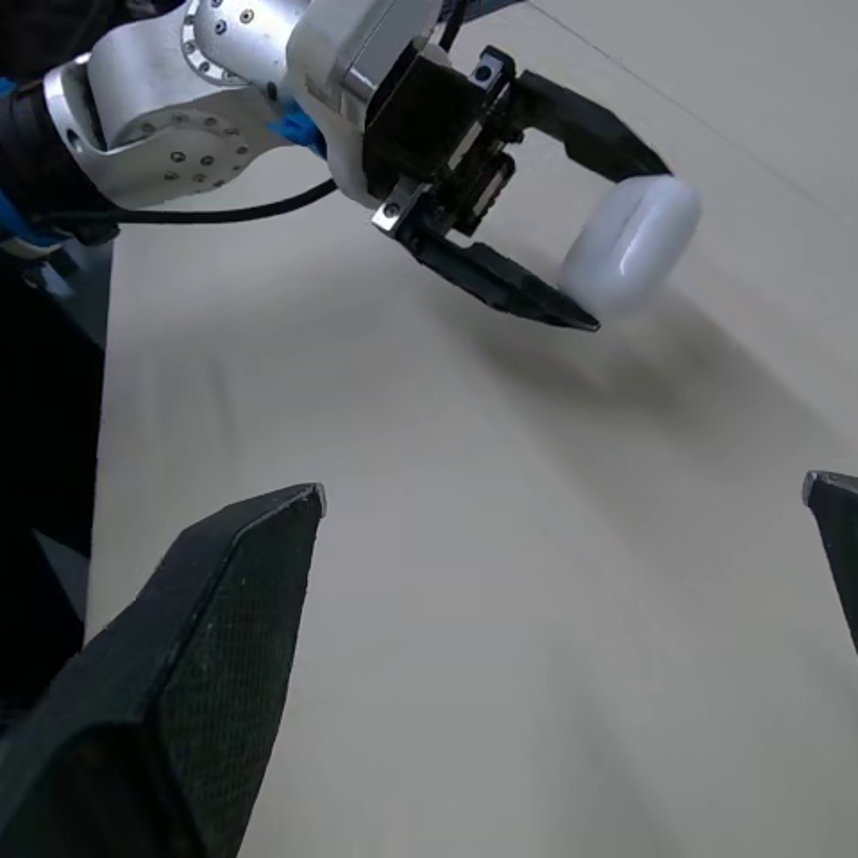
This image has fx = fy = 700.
Q1. What is the longest dimension of the white earbud (mm)?
A1. 51

